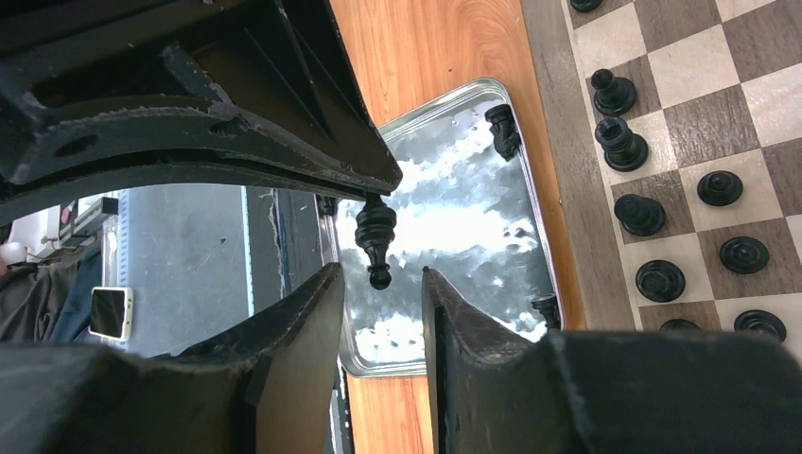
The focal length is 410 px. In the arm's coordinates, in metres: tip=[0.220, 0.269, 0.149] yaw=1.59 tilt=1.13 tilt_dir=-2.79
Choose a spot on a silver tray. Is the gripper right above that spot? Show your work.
Silver tray: at (463, 200)
Where the gripper would land: (380, 273)
Error right in the image ~ -0.031 m, after correcting for the viewing angle (in raw pixels, the point is right of the landing spot)
Error up in the image ~ 0.054 m
Image right, in the arm's axes = (cos(yaw), sin(yaw)) = (cos(1.59), sin(1.59)) = (-0.019, 1.000)
Image up, in the arm's axes = (-sin(yaw), cos(yaw)) = (-1.000, -0.019)
Move = error right * image right + error up * image up = -0.031 * (-0.019, 1.000) + 0.054 * (-1.000, -0.019) = (-0.053, -0.032) m
Target = tip + move = (0.220, 0.269) + (-0.053, -0.032) = (0.167, 0.237) m
Distance to move = sqrt((-0.053)**2 + (-0.032)**2) = 0.062 m
Lined up (within 0.02 m)? 0.062 >= 0.02, so no
